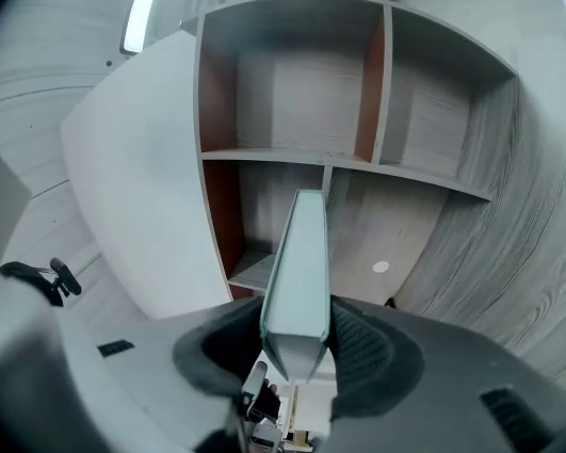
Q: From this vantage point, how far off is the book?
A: Somewhere near 11.1 centimetres.
